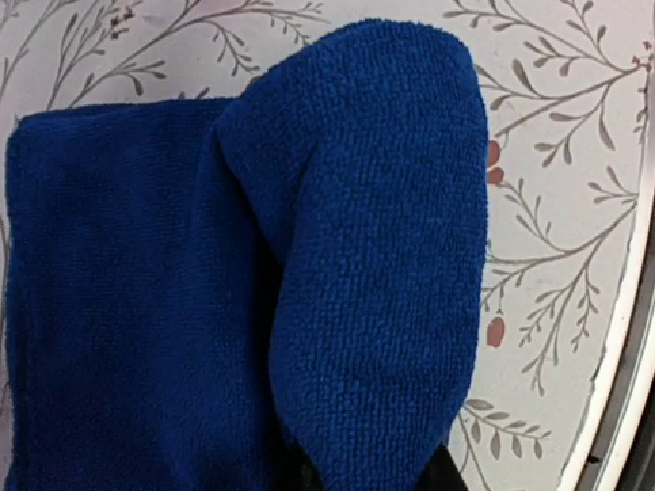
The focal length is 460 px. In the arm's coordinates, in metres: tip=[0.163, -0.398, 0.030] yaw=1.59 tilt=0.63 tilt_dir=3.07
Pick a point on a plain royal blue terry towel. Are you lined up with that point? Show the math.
Plain royal blue terry towel: at (244, 274)
Where the gripper would land if it went straight down: (367, 447)
Offset right in the picture ≈ -0.027 m
Offset up in the picture ≈ 0.039 m
Picture right, in the arm's axes = (cos(yaw), sin(yaw)) = (cos(1.59), sin(1.59)) = (-0.019, 1.000)
Picture up, in the arm's axes = (-sin(yaw), cos(yaw)) = (-1.000, -0.019)
Move = offset right × picture right + offset up × picture up = -0.027 × (-0.019, 1.000) + 0.039 × (-1.000, -0.019) = (-0.038, -0.028) m
Target = tip + move = (0.163, -0.398) + (-0.038, -0.028) = (0.125, -0.426) m
Distance to move = √((-0.038)² + (-0.028)²) = 0.047 m
Lined up (within 0.02 m)? 0.047 ≥ 0.02, so no
